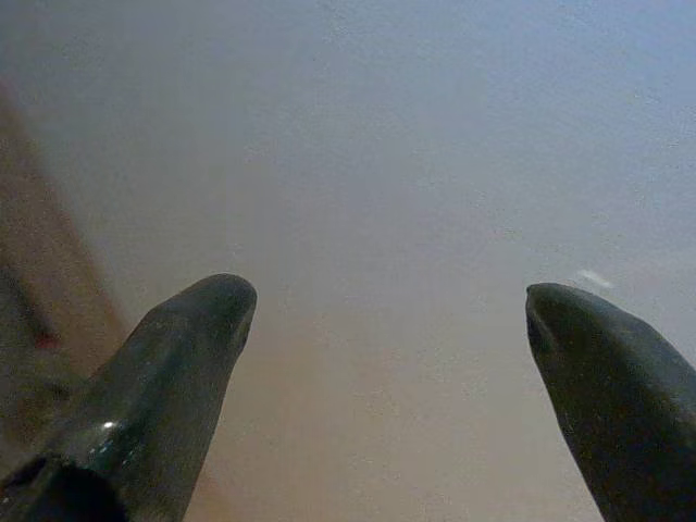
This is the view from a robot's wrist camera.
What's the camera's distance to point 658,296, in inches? Around 11.3 inches.
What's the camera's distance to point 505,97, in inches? Around 10.2 inches.
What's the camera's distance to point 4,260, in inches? Around 33.6 inches.
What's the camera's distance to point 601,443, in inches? Around 2.9 inches.
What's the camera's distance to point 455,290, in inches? Around 13.4 inches.
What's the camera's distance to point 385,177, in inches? Around 12.3 inches.
